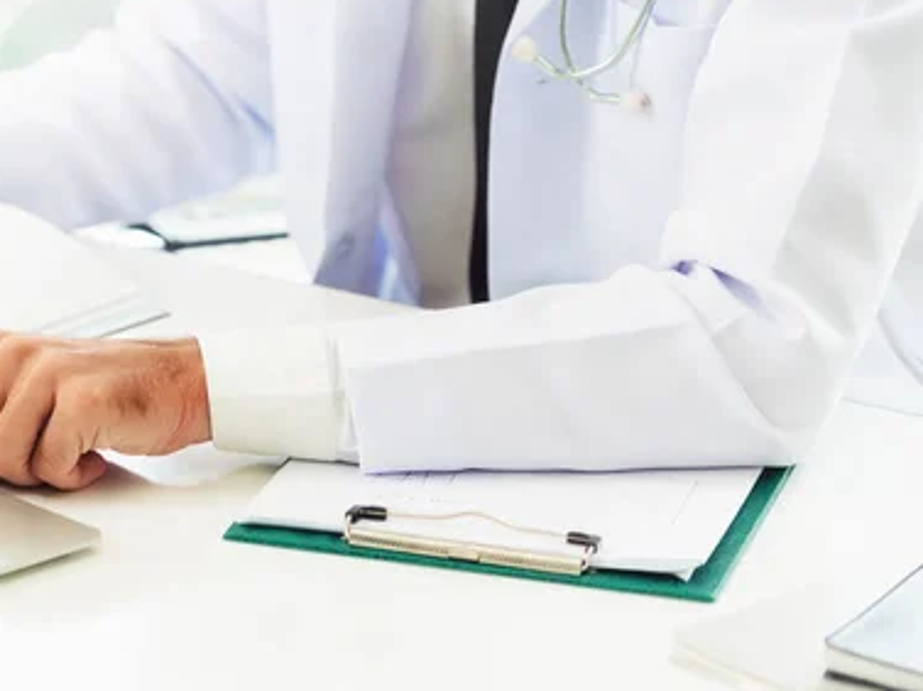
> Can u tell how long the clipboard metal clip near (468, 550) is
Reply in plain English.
Around 0.11 m, longest side.
